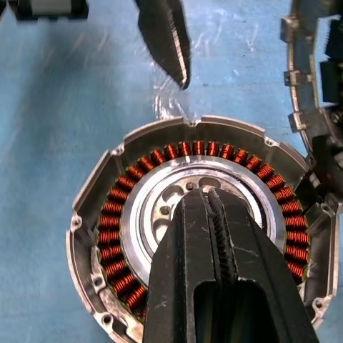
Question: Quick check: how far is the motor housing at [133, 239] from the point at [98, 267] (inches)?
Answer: 0.6

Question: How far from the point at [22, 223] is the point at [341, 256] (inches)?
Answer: 5.6

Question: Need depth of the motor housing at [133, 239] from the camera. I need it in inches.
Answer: 4.0

